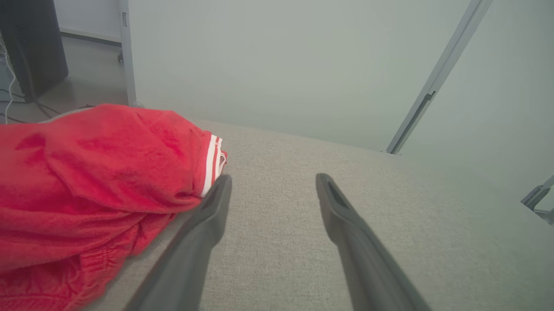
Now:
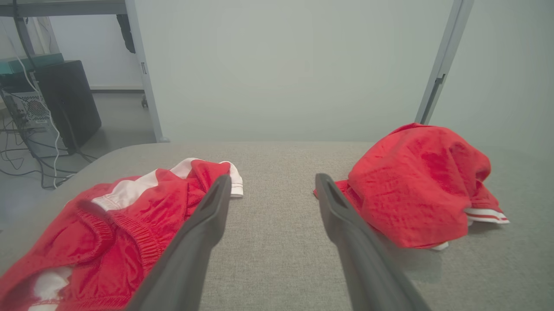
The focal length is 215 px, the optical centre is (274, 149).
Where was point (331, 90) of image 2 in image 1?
[324, 86]
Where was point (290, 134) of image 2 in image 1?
[274, 123]
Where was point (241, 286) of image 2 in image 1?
[206, 296]
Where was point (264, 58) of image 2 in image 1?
[262, 37]
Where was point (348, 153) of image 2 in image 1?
[334, 156]
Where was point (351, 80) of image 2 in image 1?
[346, 79]
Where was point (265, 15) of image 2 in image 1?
out of view
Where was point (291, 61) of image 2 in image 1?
[290, 46]
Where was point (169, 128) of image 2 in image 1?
[144, 92]
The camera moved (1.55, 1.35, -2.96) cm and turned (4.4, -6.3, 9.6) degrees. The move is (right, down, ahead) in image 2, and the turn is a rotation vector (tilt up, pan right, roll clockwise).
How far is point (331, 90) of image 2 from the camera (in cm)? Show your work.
Same point in image 1: (324, 86)
Lens distortion: small
Without the rotation = (324, 86) rotated by (-4.4, 6.3, -9.6) degrees = (338, 93)
Shift in x = 338 - 331 = 7 px, too small to triangulate
Depth by eye ≈ 72.2 cm
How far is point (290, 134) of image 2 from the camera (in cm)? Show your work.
Same point in image 1: (274, 123)
Lens distortion: small
Without the rotation = (274, 123) rotated by (-4.4, 6.3, -9.6) degrees = (295, 138)
Shift in x = 295 - 290 = 5 px, too small to triangulate
Depth by eye ≈ 79.8 cm
